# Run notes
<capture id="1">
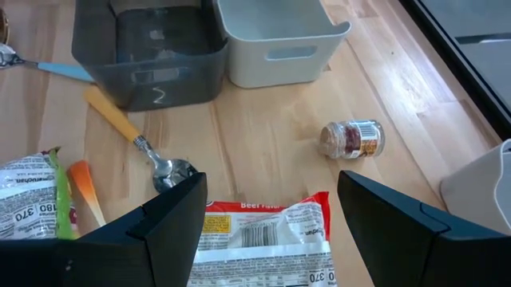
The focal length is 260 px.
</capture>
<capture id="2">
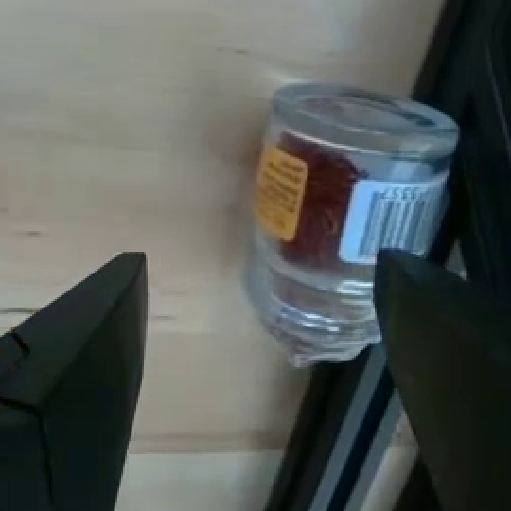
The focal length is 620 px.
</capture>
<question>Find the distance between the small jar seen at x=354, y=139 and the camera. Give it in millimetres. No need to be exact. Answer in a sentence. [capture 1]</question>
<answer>The distance from the camera to the small jar seen at x=354, y=139 comes out to 264 mm.</answer>
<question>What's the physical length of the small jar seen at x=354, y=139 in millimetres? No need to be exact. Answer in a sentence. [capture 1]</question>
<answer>The actual length of the small jar seen at x=354, y=139 is close to 65 mm.</answer>
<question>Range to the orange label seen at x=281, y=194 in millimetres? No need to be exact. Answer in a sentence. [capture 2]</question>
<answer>The depth of the orange label seen at x=281, y=194 is 139 mm.</answer>
